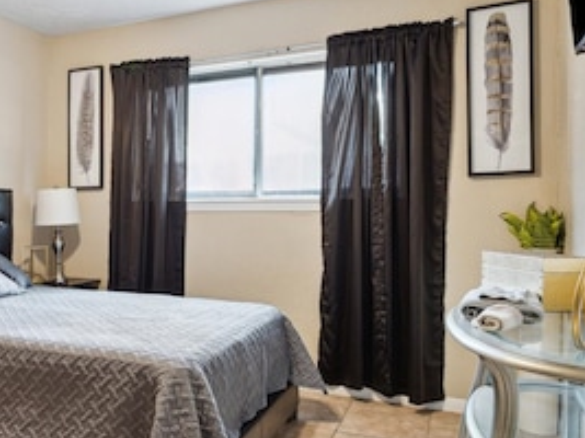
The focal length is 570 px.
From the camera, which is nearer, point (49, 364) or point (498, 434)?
point (498, 434)

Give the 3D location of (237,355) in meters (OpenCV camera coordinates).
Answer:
(-0.24, 0.54, 2.27)

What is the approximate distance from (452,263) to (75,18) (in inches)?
115

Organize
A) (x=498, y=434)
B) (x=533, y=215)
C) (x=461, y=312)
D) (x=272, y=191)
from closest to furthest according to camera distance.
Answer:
(x=498, y=434), (x=461, y=312), (x=533, y=215), (x=272, y=191)

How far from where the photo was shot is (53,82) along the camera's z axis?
412cm

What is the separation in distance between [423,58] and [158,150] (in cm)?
171

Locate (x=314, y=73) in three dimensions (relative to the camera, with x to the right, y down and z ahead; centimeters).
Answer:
(9, -94, 382)

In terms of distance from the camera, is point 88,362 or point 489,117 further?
point 489,117

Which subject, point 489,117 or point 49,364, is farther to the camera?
point 489,117

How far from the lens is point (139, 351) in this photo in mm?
1912

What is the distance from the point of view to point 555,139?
3457 millimetres

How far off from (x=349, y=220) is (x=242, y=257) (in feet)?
2.42

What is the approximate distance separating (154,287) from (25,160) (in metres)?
1.38

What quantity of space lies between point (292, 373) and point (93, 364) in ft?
4.35

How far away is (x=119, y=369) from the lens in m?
1.85

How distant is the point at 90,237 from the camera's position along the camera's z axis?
411cm

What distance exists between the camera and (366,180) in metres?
3.56

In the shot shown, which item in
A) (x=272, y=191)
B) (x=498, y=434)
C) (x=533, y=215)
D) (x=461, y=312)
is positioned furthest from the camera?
(x=272, y=191)

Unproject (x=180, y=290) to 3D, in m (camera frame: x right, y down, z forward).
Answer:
(-0.79, 0.49, 3.83)

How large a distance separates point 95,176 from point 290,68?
63.0 inches

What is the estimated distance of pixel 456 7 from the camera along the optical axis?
3.53 meters

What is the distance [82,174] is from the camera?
4.06 m

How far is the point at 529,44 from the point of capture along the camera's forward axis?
3.45m
